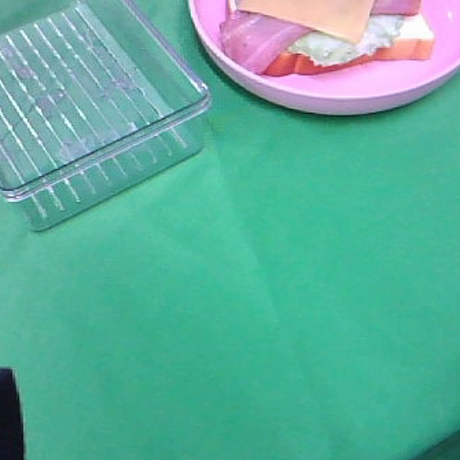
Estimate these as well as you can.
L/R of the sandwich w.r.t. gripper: Right.
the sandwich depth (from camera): 462 mm.
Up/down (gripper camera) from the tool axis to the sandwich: Up.
